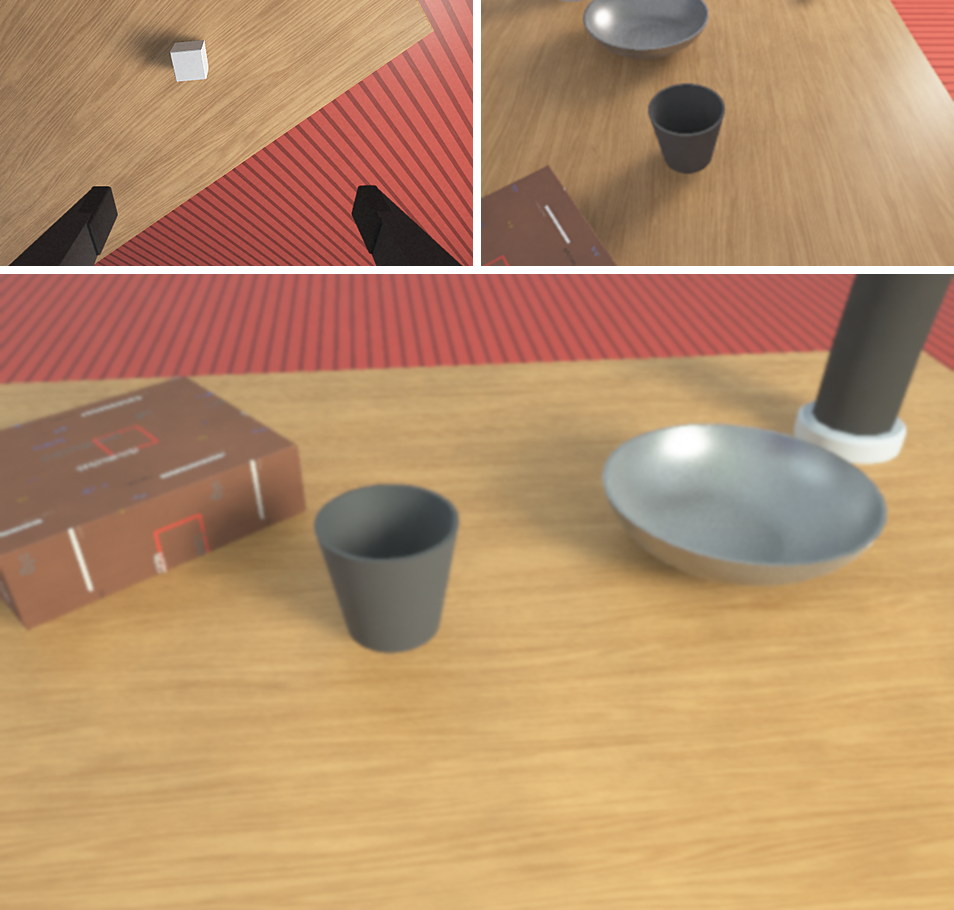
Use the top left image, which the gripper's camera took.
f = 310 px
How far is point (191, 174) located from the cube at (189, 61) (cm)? about 16.9 centimetres
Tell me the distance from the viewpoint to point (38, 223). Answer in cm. about 46.5 centimetres
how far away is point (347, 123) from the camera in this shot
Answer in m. about 1.070 metres
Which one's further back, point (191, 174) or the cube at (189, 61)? point (191, 174)
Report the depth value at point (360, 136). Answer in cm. about 110.2 centimetres
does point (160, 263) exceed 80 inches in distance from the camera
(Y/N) N
